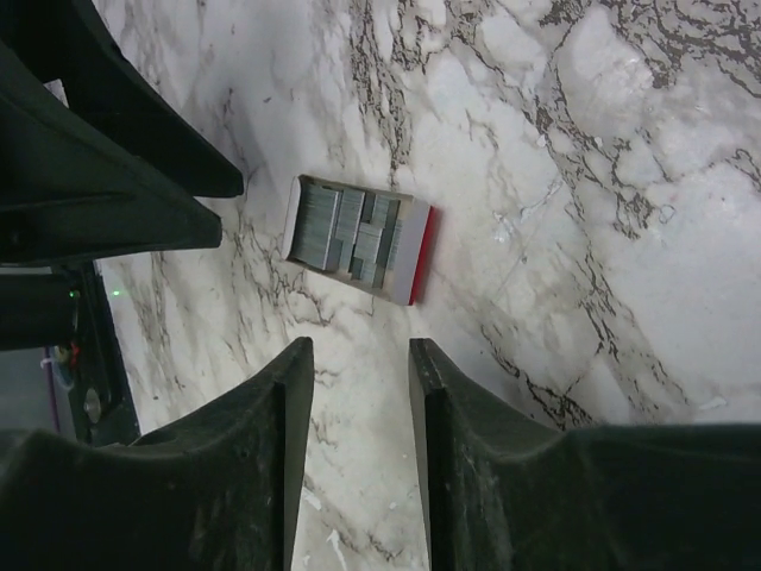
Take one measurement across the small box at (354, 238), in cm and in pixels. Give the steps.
True size ~ 4.0 cm
Edge pixels: (346, 283), (364, 188)
Size in pixels = sqrt((364 - 346)**2 + (283 - 188)**2) = 97 px
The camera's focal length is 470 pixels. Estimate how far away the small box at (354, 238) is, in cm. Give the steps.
Distance from the camera = focal length * true size / size in pixels = 470 * 4.0 / 97 = 19.4 cm
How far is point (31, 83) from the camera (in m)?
0.152
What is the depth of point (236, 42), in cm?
25.7
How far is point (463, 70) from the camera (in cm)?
16.7
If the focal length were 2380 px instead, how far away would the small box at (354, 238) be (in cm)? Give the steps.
Distance from the camera = focal length * true size / size in pixels = 2380 * 4.0 / 97 = 98.1 cm
